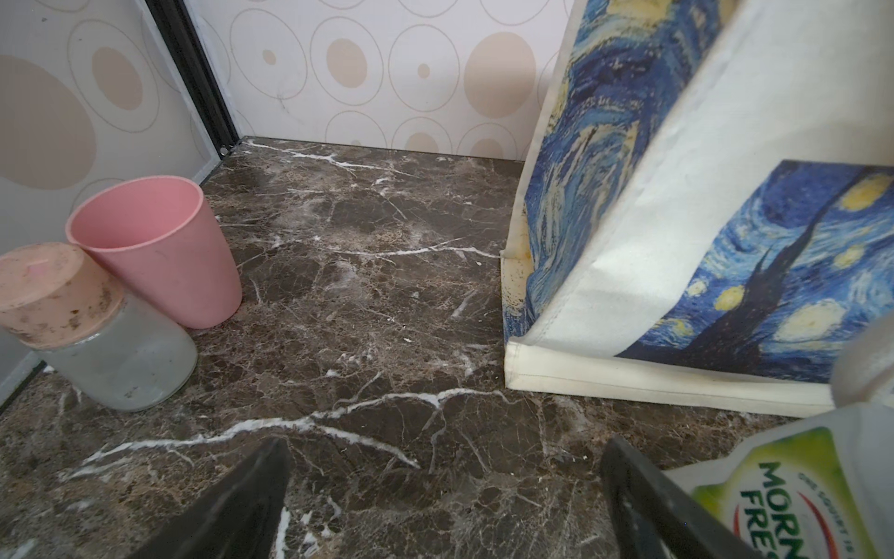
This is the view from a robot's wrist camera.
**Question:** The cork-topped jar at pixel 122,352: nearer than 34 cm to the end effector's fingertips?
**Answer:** yes

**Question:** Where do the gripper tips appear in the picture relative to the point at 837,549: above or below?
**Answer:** above

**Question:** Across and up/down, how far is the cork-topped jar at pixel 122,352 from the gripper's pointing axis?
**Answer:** 20.8 cm left, then 4.3 cm down

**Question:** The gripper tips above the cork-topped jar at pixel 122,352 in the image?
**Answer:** no

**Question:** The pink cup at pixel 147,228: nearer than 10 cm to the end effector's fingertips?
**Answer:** no

